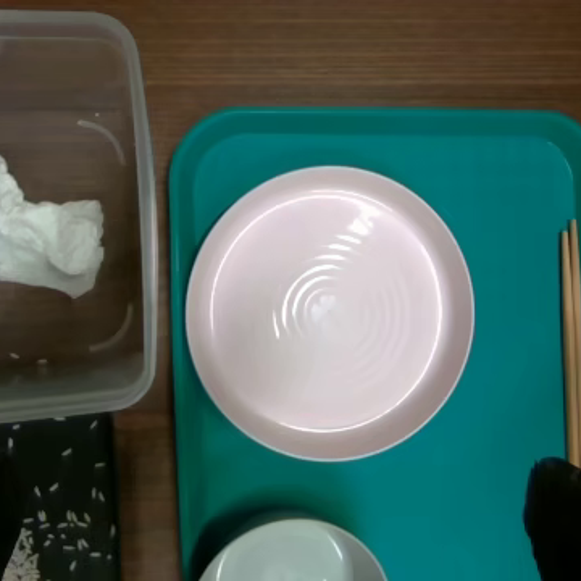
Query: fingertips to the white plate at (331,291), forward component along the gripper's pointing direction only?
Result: approx. 9.5in
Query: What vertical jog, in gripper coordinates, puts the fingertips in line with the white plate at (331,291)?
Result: 3.1in down
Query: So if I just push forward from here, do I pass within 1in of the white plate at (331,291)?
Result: no
